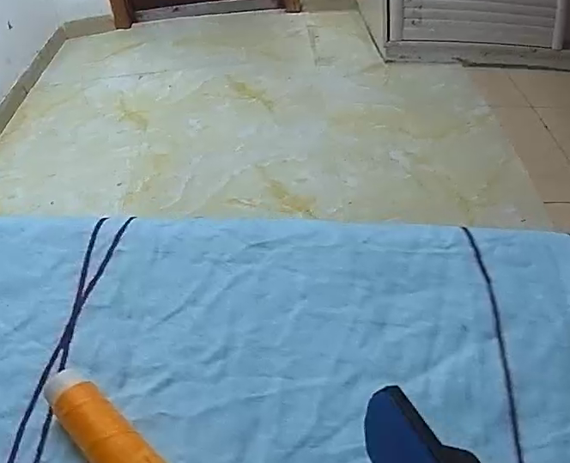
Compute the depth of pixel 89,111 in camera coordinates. Roughly 1.82 m.
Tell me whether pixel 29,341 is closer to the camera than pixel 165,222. Yes.
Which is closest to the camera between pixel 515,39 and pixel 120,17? Pixel 515,39.
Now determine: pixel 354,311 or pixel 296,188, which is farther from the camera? Pixel 296,188.
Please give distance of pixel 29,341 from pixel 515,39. Roughly 2.17 m.
